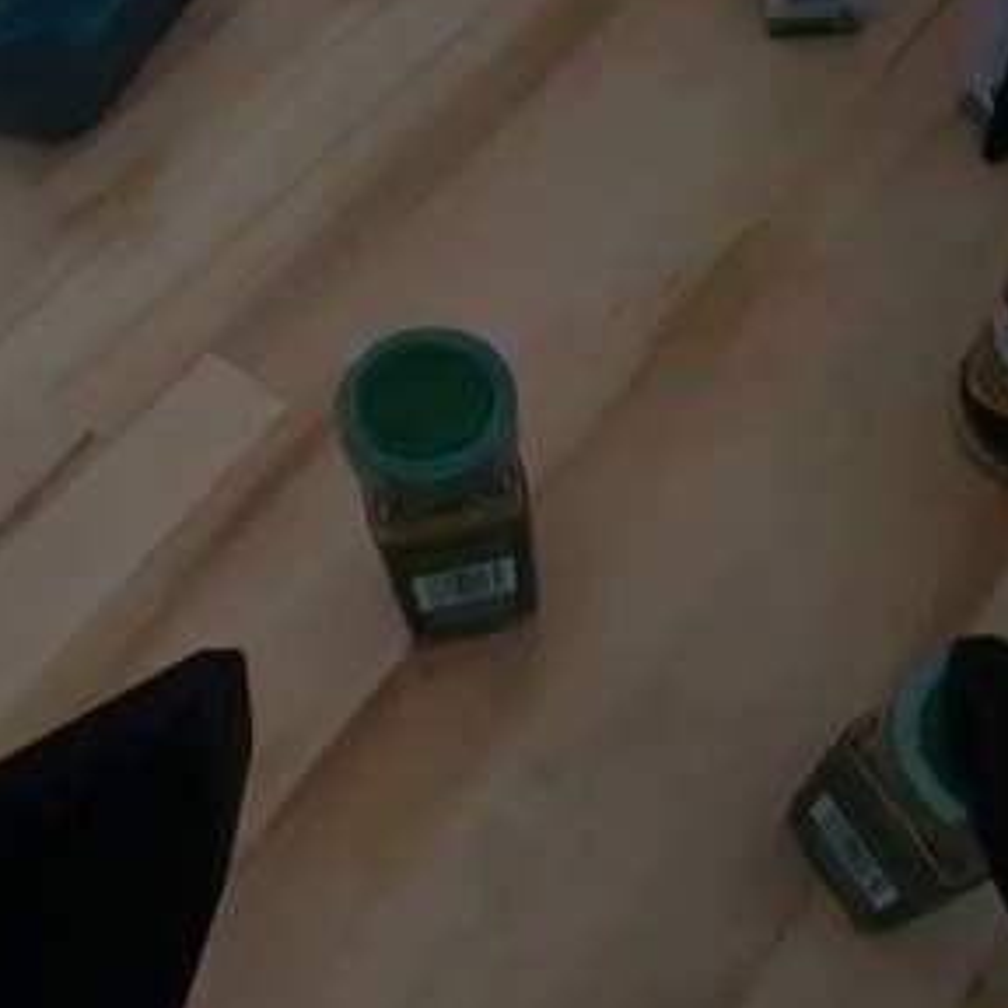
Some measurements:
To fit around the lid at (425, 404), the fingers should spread 4.4 cm.
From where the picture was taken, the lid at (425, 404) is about 28.1 cm away.
